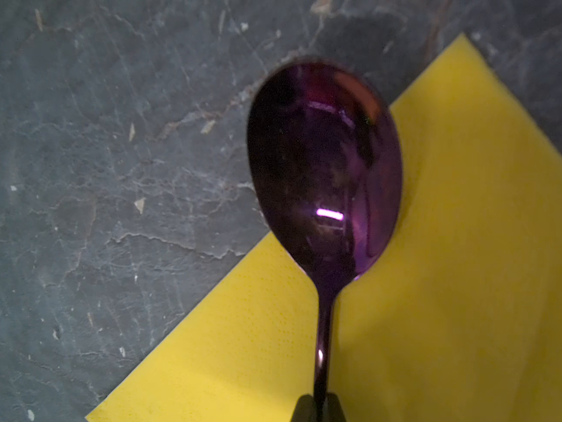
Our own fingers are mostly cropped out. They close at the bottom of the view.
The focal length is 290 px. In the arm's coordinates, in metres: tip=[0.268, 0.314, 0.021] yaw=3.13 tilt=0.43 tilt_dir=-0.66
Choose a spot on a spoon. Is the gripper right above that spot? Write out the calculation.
Spoon: at (323, 201)
Spot straight below the gripper: (324, 399)
Error right in the picture ≈ 0.004 m
Error up in the picture ≈ 0.065 m
Picture right, in the arm's axes = (cos(yaw), sin(yaw)) = (cos(3.13), sin(3.13)) = (-1.000, 0.012)
Picture up, in the arm's axes = (-sin(yaw), cos(yaw)) = (-0.012, -1.000)
Move = error right × picture right + error up × picture up = 0.004 × (-1.000, 0.012) + 0.065 × (-0.012, -1.000) = (-0.005, -0.065) m
Target = tip + move = (0.268, 0.314) + (-0.005, -0.065) = (0.263, 0.249) m
Length of the move = √((-0.005)² + (-0.065)²) = 0.065 m
Lined up (within 0.02 m)? 0.065 ≥ 0.02, so no
